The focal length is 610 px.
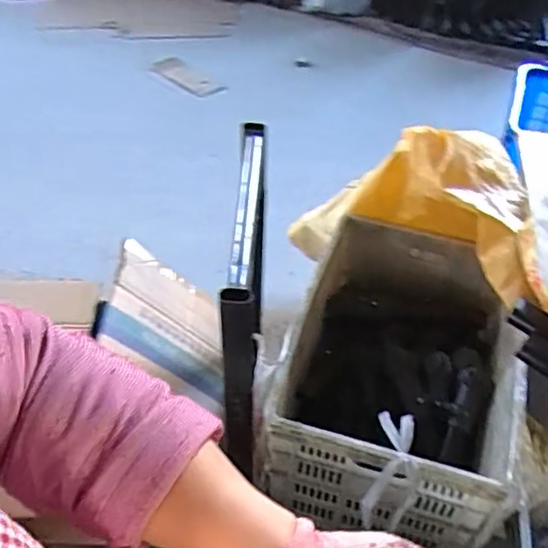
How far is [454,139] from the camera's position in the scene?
1.32 meters

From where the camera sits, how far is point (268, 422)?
1.13 metres

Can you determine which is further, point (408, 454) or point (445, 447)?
point (445, 447)

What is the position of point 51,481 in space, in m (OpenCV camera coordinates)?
(-0.117, 0.109, 0.329)

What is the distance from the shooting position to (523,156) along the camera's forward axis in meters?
1.32

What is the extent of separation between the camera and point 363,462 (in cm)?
111.2

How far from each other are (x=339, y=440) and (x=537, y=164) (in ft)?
2.42

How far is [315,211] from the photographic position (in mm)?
1780

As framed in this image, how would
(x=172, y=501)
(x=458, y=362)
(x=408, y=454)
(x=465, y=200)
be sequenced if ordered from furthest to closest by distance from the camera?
(x=458, y=362) → (x=465, y=200) → (x=408, y=454) → (x=172, y=501)

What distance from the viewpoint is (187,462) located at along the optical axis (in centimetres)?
32.3

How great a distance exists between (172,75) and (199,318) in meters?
1.72

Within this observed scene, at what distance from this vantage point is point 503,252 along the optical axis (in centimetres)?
129.7

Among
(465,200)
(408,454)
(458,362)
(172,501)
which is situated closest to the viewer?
(172,501)

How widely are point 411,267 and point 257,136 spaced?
670 mm

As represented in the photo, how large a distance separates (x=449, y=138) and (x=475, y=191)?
0.425ft

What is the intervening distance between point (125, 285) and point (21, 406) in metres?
1.05

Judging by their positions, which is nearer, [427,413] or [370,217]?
[427,413]

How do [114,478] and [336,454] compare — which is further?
[336,454]

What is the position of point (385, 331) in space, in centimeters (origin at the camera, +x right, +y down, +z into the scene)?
(28.0, 14.4, 150.7)

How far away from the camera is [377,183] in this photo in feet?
4.82

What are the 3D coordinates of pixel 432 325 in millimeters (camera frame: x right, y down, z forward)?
(430, 140, 1632)

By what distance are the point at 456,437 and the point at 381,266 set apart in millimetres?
489

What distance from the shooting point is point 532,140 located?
130.3cm
